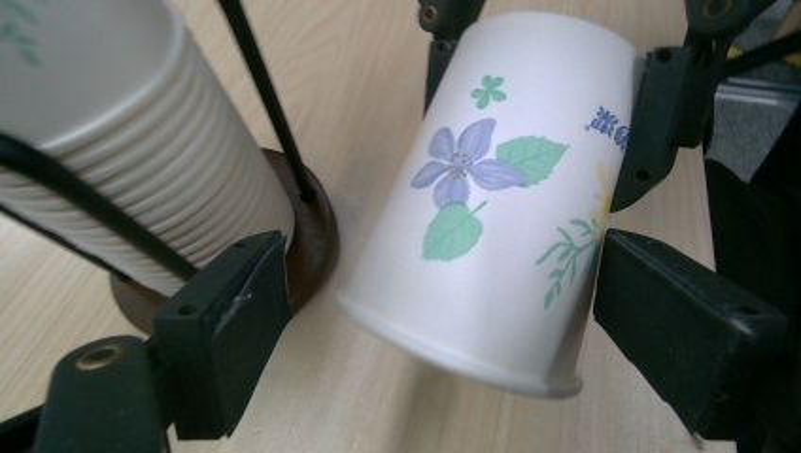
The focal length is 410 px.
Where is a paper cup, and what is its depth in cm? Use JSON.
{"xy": [469, 287], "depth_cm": 8.5}
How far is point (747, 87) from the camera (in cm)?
114.7
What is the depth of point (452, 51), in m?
0.125
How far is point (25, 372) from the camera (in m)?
0.179
